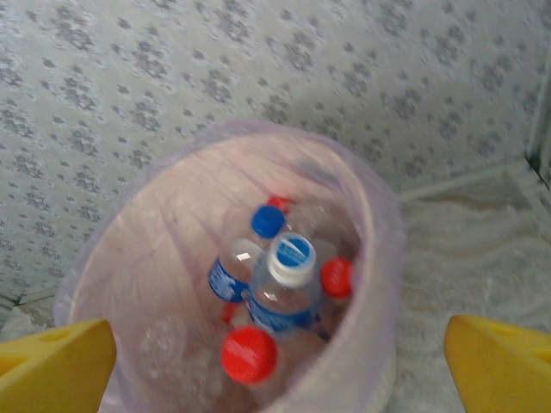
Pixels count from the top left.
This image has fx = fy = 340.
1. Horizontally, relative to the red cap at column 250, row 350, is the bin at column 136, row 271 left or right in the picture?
left
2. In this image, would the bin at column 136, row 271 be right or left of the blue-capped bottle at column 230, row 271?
left
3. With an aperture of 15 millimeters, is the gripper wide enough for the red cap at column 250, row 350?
no
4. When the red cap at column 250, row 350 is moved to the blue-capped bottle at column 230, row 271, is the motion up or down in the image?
up
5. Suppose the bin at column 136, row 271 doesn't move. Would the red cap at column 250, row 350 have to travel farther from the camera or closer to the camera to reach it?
farther
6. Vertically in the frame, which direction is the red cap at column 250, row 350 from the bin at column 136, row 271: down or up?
down
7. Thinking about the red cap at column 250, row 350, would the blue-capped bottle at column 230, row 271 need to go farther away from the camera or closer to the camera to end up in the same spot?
closer
